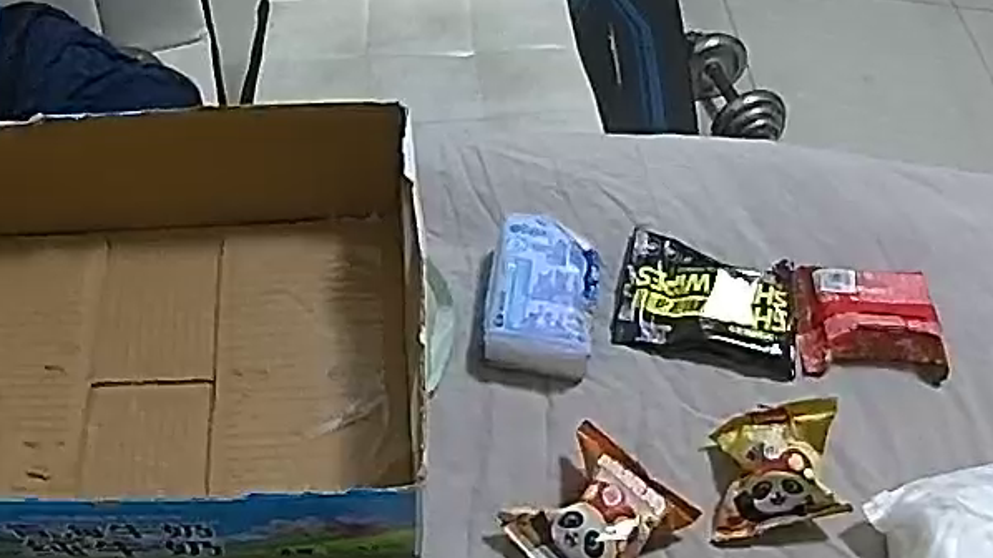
Estimate the camera's range to the white soft bag at pixel x=970, y=550. Roughly is fine. Answer: 51 cm
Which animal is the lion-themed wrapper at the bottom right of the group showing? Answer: A panda, not a lion.
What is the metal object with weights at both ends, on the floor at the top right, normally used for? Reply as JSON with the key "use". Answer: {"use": "strength training exercise"}
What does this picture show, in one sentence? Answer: An open, empty cardboard box sits beside several small packaged items on a grey cloth surface, with a tiled floor behind.
Tell me how wide the light blue pack at pixel x=540, y=303 is. Roughly is fine. Answer: 7 cm
Could you tell me how far apart the open empty cardboard box at pixel x=128, y=349 and the light blue pack at pixel x=540, y=303 really are? Roughly is fine. Answer: 26 cm
